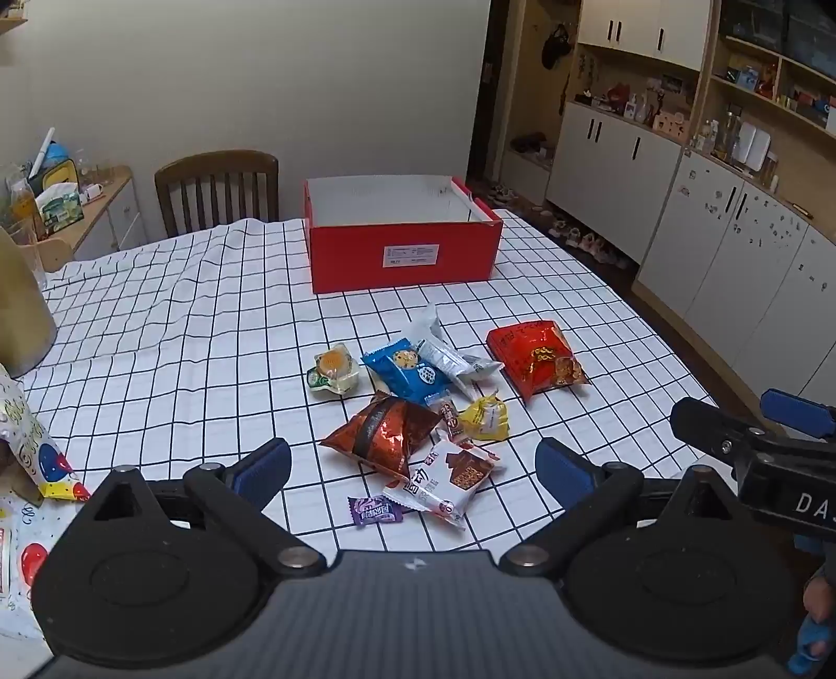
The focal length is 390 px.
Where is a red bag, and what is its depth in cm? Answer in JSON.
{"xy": [533, 358], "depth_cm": 41.7}
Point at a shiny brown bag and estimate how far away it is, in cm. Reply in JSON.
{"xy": [382, 431], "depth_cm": 33.2}
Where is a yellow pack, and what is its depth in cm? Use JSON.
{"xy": [486, 418], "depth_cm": 37.2}
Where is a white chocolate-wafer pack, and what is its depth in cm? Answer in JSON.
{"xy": [447, 481], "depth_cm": 32.0}
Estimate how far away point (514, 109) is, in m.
2.73
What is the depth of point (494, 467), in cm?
34.9
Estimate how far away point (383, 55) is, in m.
1.06
